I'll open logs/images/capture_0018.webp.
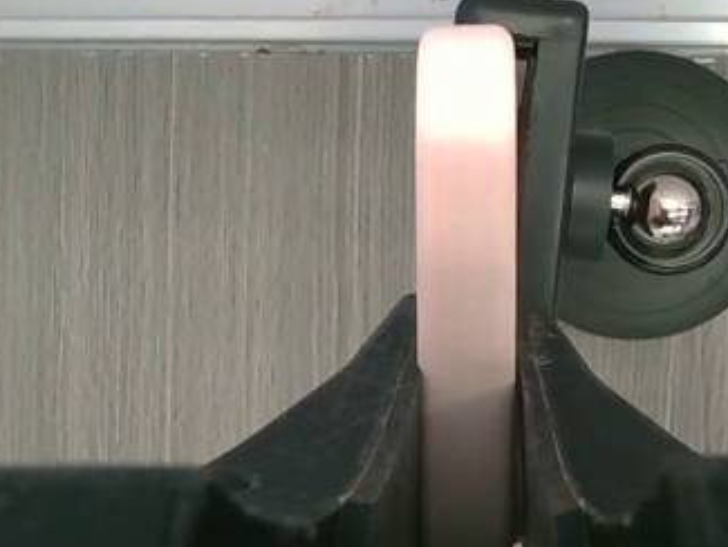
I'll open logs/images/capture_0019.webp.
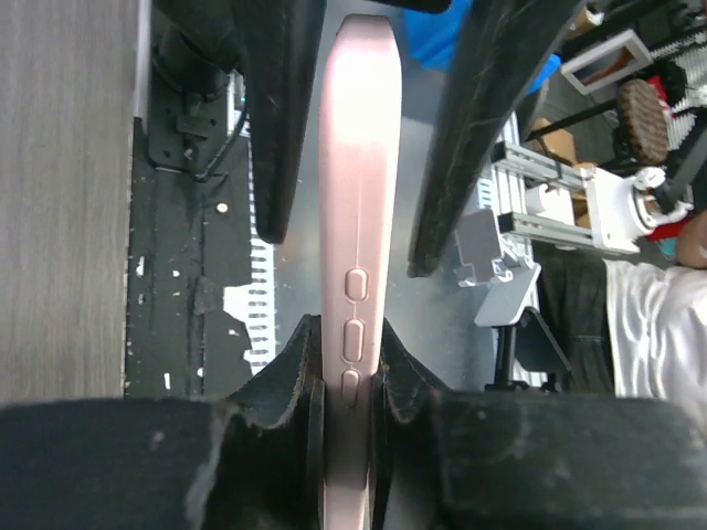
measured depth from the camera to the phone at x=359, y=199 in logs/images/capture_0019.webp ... 6.7 centimetres.
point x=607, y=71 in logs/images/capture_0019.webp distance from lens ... 273.7 centimetres.
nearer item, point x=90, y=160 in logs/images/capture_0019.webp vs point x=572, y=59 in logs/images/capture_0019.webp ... Point x=90, y=160 in logs/images/capture_0019.webp.
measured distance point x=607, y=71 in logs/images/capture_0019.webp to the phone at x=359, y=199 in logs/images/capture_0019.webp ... 335.5 centimetres.
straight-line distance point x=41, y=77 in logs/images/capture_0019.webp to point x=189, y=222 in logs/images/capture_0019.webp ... 15.2 centimetres.
